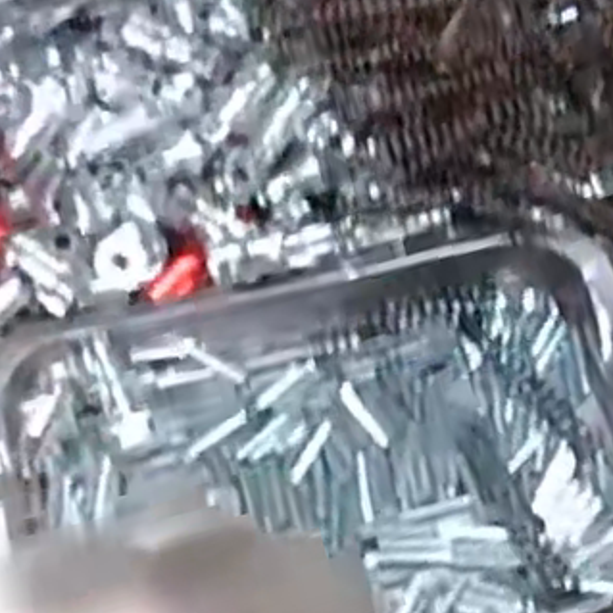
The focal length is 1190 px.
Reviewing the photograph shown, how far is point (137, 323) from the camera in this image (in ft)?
1.613

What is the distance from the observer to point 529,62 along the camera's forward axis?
0.514m

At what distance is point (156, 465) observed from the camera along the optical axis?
467 millimetres

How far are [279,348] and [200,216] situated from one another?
0.064 m

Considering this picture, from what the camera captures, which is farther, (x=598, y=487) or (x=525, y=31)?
(x=525, y=31)

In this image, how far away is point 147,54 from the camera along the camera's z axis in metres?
0.488

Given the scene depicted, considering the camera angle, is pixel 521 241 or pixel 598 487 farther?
pixel 521 241

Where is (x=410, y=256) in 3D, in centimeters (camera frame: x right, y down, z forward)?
(4.4, -2.1, 50.4)

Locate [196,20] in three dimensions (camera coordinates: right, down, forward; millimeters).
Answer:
(-47, -123, 512)

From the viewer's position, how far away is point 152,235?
0.494 metres

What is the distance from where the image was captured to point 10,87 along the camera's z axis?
19.79 inches

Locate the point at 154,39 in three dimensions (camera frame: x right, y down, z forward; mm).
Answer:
(-62, -110, 490)

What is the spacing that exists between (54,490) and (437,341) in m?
0.163

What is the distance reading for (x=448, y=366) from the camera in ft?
1.596

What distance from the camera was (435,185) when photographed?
1.665 ft

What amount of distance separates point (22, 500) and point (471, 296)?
19.6cm

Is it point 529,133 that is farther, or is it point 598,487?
point 529,133

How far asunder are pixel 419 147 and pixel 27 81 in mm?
167

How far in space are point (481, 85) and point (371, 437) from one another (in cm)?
15.7

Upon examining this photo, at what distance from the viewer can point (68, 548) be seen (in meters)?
0.273

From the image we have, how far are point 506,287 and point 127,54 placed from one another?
0.605 ft
